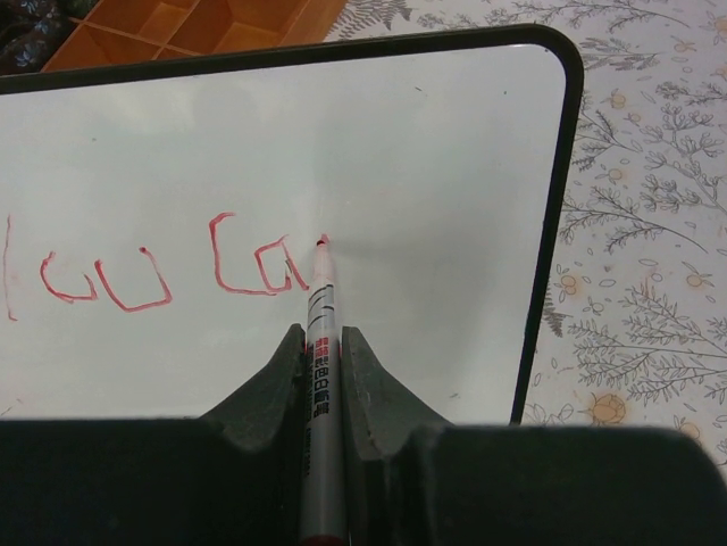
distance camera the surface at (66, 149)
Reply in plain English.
It's roughly 18.0 centimeters from the lens.

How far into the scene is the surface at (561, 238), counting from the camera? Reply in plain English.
That's 34.8 centimeters.

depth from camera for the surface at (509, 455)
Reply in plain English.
It's about 3.4 centimeters away.

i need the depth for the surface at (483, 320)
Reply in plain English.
Depth: 22.5 centimeters.

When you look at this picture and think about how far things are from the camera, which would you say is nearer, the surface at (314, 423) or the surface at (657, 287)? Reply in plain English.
The closer one is the surface at (314, 423).

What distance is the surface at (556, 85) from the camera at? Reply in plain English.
Depth: 17.1 centimeters.

